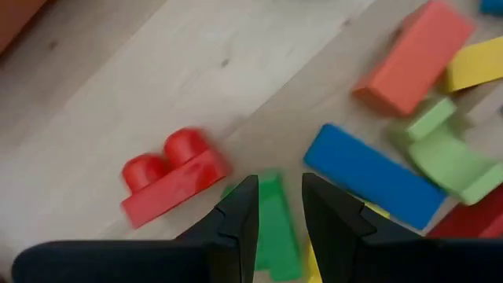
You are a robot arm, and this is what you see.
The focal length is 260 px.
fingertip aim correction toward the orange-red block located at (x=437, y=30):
Right by 9.3 cm, then up by 6.7 cm.
